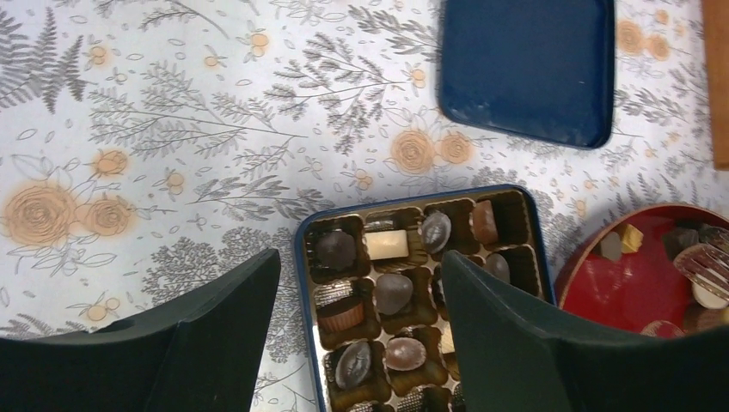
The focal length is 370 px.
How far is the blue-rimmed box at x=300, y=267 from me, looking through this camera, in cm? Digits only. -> 24.1
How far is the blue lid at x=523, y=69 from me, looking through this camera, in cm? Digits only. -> 35.6
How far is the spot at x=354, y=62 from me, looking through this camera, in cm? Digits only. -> 31.7
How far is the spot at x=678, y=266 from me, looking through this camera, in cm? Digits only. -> 36.9
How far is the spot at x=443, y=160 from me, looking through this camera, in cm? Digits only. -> 32.8
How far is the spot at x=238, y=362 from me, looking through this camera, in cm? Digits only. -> 10.3
